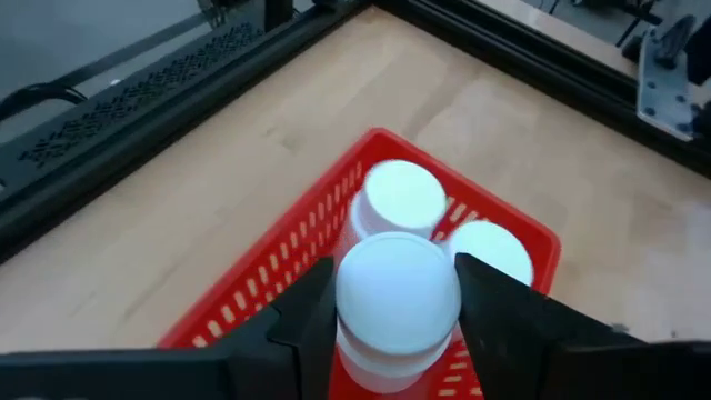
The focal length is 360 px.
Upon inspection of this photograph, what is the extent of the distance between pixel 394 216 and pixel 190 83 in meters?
0.176

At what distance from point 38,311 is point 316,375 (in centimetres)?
16.3

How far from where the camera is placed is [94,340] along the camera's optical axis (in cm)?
16.1

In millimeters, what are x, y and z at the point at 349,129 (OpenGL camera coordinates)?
(-7, 56, -269)

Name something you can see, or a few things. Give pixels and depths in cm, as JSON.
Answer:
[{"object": "cap", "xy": [398, 295], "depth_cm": 9.3}]

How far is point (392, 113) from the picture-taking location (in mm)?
289

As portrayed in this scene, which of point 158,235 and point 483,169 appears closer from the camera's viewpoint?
point 158,235

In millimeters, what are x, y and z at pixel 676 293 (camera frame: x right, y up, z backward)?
(218, -61, -244)

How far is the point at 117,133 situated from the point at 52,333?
0.354 feet

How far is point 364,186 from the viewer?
0.497 feet

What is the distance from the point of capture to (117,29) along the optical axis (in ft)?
4.903

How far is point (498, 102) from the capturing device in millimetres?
326

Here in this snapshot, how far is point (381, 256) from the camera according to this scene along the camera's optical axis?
99 mm

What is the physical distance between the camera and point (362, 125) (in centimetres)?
27.5

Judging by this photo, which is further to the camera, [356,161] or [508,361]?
[356,161]

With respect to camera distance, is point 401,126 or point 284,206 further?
point 401,126

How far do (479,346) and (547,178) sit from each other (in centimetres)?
23.9

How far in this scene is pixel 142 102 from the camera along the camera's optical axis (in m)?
0.223
